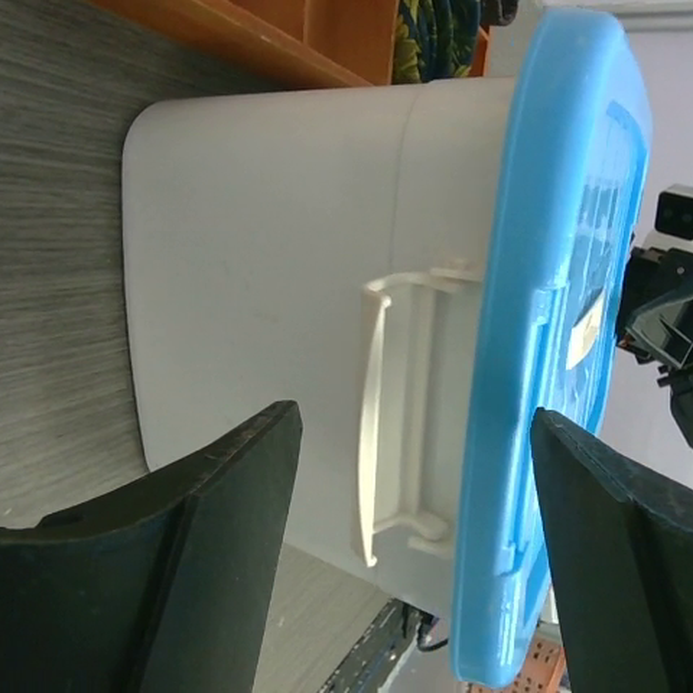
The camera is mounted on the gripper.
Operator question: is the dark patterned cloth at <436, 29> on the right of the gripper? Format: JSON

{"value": true}

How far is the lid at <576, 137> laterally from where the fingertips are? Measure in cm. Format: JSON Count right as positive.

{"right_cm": 4.0}

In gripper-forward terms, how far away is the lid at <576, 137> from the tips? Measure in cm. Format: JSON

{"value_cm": 4.7}

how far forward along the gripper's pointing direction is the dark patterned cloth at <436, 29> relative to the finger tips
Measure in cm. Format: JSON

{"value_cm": 31.3}

